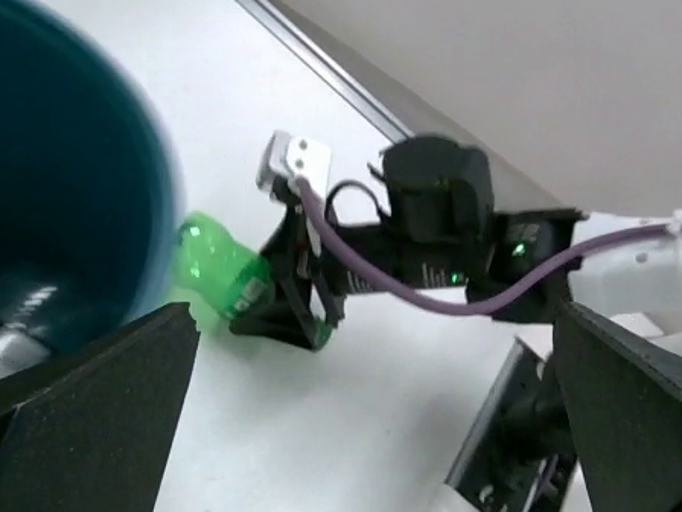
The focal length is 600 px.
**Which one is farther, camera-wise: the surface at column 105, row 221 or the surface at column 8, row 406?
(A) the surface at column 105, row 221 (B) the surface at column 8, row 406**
(A)

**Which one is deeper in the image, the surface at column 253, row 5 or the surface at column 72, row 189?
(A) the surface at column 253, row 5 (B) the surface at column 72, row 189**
(A)

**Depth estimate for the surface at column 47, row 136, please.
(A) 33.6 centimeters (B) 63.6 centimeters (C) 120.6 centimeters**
(A)

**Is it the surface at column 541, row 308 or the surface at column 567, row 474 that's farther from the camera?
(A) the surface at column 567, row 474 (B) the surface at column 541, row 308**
(A)

